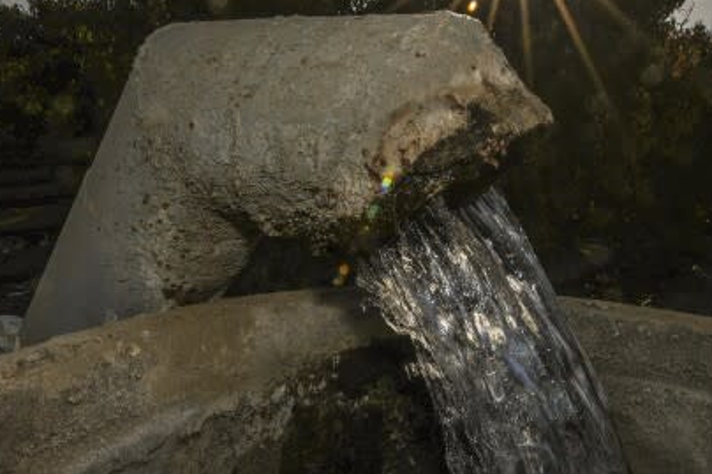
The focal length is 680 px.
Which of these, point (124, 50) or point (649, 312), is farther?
point (124, 50)

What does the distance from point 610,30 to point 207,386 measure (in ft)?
21.0

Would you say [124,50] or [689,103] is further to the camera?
[689,103]

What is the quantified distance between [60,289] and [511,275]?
135 centimetres

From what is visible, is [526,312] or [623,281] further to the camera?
[623,281]

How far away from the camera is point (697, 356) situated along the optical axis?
7.26 feet

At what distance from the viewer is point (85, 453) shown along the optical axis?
1351mm

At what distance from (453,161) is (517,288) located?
496 millimetres

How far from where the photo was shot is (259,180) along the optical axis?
1.69 metres

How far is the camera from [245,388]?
1776 millimetres

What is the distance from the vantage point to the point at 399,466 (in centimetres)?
228

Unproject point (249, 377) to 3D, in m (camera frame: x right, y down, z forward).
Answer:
(-0.29, 0.39, 1.80)

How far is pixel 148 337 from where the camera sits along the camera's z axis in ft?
5.32

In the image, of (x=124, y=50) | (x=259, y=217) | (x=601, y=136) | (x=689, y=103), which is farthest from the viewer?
(x=689, y=103)

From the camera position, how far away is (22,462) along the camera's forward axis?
49.5 inches

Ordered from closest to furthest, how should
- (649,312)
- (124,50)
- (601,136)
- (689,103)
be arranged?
1. (649,312)
2. (124,50)
3. (601,136)
4. (689,103)

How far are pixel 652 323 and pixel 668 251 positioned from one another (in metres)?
5.88

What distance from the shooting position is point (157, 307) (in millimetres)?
1930

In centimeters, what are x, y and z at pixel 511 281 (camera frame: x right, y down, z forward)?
(44, 13, 193)

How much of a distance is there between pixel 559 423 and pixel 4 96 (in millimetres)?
7322

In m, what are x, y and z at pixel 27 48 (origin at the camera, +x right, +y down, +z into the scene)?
(-4.03, -2.29, 8.35)

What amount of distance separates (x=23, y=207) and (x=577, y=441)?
9.18 m

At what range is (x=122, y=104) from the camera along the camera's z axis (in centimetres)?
200
